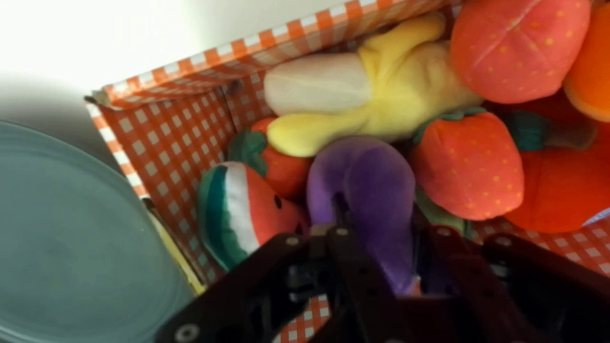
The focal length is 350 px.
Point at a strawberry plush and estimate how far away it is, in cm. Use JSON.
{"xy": [469, 166], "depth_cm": 18.0}
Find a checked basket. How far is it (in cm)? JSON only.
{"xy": [209, 59], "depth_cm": 13.1}
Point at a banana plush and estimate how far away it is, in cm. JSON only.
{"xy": [405, 90], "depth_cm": 18.6}
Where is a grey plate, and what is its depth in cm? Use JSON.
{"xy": [81, 237], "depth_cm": 27.9}
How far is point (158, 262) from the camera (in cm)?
28.6
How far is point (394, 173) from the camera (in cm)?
16.3
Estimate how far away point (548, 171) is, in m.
0.19
